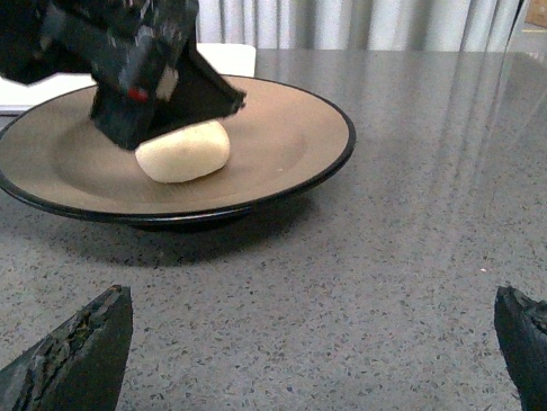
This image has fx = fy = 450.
[INFO] the plate at pixel (52, 160) offset from the jaw tips along pointing direction: 167 mm.
[INFO] the plate at pixel (52, 160) lateral side vs the fingertips: Left.
